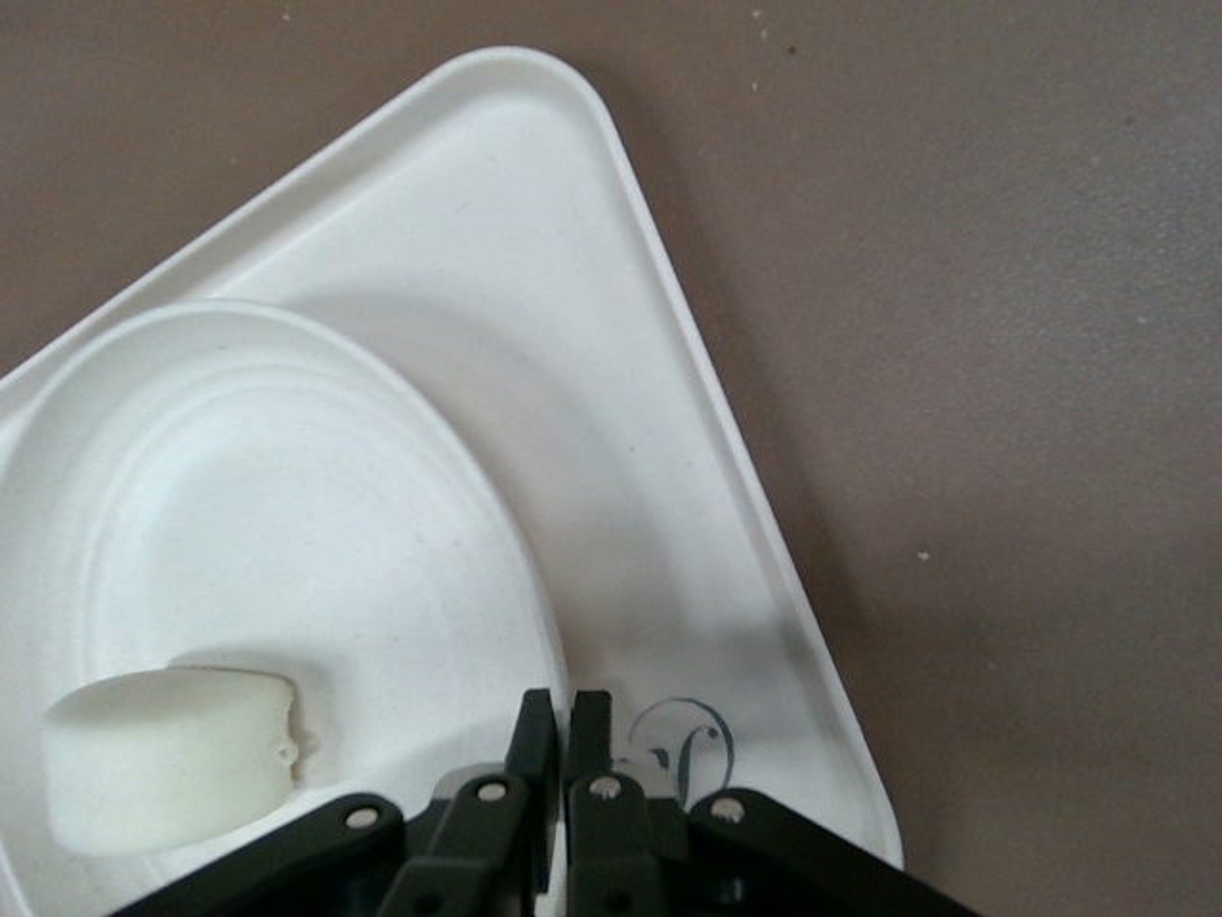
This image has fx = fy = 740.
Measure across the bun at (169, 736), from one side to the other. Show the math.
Physical size ≈ 4.7 cm
Opposite edges: (165, 669), (177, 849)
Size in the image = √((177 - 165)² + (849 - 669)²) = 180 px
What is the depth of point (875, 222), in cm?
15.1
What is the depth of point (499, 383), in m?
0.18
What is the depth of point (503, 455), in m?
0.18
